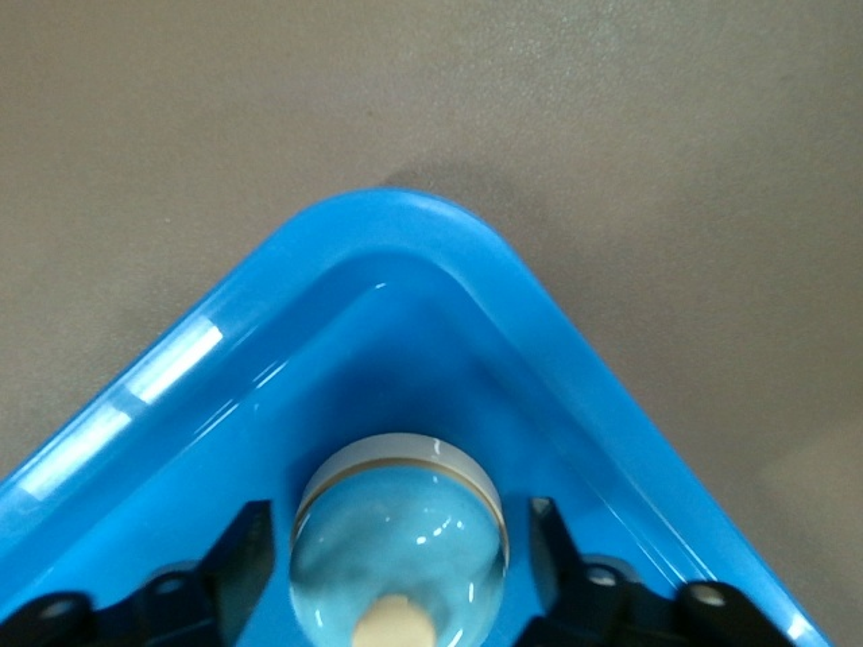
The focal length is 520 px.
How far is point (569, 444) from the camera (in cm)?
13.5
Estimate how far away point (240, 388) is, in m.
0.14
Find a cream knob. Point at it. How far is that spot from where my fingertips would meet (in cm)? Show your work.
Where the fingertips would meet: at (400, 515), depth ≈ 16.4 cm
Cream knob: at (394, 626), depth ≈ 11.6 cm
Ahead = object depth - fingertip depth = 11.6 - 16.4 = -4.8 cm
Right of the fingertips ≈ 0.2 cm
Down from the fingertips ≈ 0.8 cm
Total distance = sqrt(ahead^2 + right^2 + down^2) = sqrt((-4.8)^2 + 0.2^2 + 0.8^2) = 4.9 cm
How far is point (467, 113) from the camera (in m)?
0.14
